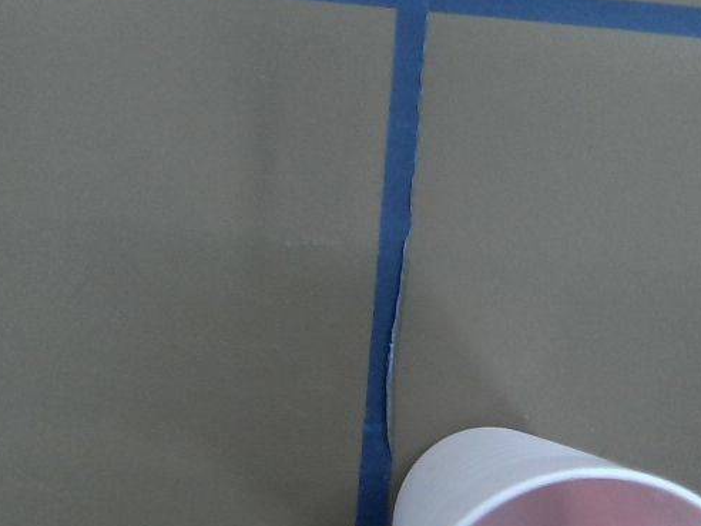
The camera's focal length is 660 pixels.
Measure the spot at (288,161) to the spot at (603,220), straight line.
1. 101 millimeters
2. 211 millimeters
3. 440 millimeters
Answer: 1
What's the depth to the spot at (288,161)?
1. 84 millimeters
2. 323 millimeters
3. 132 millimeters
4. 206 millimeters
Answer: 4
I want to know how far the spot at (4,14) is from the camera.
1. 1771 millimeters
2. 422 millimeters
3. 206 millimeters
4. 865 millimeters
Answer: 3
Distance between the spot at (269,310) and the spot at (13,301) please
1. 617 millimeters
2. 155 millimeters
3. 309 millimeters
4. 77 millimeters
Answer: 4
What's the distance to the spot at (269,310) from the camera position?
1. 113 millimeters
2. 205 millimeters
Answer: 2
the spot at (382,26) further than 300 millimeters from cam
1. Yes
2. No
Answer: 2
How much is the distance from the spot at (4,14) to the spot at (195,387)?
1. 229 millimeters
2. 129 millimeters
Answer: 2
